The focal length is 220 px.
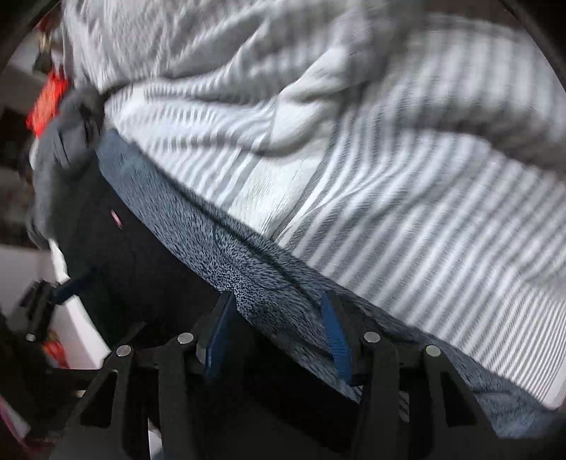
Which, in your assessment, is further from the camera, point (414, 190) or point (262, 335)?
point (262, 335)

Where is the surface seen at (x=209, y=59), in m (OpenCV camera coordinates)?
(-0.056, -0.147, 0.126)

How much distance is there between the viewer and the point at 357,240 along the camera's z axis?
0.406ft

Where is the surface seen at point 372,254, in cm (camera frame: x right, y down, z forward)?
(5.4, 0.9, 11.6)

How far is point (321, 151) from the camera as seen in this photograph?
0.122 meters

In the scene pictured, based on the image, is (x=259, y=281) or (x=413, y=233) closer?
(x=413, y=233)

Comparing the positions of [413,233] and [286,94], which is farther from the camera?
[286,94]

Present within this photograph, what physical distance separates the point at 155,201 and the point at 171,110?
0.347 ft

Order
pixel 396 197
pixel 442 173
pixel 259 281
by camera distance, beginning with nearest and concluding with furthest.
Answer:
pixel 442 173 < pixel 396 197 < pixel 259 281

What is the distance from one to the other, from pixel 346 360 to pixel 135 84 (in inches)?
15.49

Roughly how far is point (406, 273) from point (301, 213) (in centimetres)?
8.0

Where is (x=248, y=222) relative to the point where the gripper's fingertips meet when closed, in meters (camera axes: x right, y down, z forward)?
(-0.022, -0.048, 0.027)

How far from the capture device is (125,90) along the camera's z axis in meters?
0.228

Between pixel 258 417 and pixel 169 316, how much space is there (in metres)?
0.096

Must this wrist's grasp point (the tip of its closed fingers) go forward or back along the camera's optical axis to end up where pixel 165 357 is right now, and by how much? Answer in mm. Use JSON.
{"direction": "back", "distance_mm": 66}

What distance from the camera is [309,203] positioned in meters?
0.150

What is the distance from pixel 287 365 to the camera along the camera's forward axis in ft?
0.384

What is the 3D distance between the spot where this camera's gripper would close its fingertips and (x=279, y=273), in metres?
0.016

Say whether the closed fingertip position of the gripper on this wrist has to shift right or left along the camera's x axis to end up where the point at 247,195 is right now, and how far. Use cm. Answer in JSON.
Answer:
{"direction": "left", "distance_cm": 2.4}

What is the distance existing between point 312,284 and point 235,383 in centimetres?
8.4

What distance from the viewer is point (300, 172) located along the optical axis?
0.142 metres

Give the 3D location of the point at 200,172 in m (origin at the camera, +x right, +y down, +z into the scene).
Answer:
(-0.063, -0.054, 0.164)

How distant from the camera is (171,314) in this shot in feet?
0.455

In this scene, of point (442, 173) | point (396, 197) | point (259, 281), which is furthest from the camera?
point (259, 281)

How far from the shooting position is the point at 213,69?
138mm

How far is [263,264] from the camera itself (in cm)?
13.6

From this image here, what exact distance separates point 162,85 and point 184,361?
0.869 ft
